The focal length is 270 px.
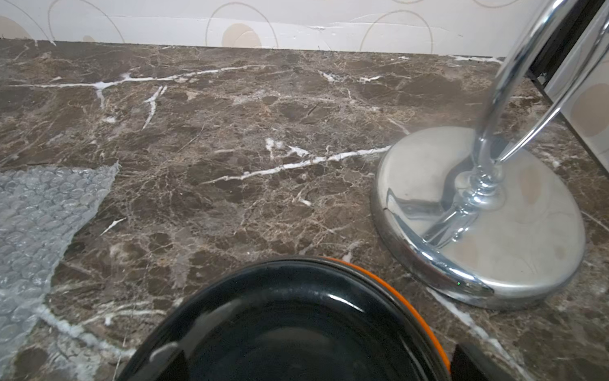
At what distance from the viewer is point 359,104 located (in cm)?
29.7

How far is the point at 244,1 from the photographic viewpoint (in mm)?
379

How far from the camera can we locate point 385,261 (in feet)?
0.608

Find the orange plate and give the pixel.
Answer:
(393,290)

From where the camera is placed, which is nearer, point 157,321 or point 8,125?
point 157,321

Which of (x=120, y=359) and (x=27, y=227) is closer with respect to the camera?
(x=120, y=359)

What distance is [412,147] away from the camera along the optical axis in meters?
0.220

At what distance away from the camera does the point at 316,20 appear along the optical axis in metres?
0.387

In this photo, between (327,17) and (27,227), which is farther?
(327,17)

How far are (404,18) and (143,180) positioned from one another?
36.9 centimetres

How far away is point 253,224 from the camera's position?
20.6 cm

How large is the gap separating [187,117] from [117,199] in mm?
102

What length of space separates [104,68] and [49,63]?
0.070 m

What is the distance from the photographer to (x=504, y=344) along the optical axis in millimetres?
150

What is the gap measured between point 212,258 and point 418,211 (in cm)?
14.5

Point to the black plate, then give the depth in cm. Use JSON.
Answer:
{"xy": [301, 299], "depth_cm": 15.6}

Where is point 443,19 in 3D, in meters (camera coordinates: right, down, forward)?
(0.188, -0.214, 0.369)

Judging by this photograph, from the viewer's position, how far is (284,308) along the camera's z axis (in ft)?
0.502

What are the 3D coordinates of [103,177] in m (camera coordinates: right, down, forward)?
(-0.166, -0.009, 0.237)
